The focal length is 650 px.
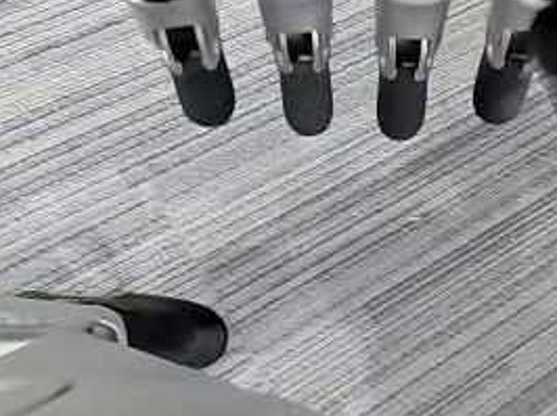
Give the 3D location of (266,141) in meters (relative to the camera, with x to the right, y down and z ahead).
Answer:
(-0.009, -0.064, 0.655)

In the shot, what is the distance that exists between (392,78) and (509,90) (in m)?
0.032

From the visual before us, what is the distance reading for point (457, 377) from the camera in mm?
653

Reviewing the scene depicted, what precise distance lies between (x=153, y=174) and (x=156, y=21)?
1.644ft

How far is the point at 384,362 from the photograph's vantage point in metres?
0.643

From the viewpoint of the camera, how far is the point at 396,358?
64.6 cm

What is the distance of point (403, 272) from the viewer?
2.163 feet

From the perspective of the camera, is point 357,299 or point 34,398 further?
point 357,299

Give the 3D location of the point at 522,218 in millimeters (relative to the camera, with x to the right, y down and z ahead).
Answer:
(268, 10, 691)

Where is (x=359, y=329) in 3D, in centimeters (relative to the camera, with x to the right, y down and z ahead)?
(8.0, 12.2, 64.4)

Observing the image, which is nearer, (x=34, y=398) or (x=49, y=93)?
(x=34, y=398)

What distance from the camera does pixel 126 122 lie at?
0.635m

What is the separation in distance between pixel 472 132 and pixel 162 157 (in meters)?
0.319

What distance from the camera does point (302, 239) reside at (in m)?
0.647

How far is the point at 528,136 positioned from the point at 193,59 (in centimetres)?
62.2

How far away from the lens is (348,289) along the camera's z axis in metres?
0.648

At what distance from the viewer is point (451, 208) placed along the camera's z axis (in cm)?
67.8

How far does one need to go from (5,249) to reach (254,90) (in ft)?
0.852

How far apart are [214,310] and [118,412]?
49.6 cm

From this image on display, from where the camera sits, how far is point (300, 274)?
641 mm
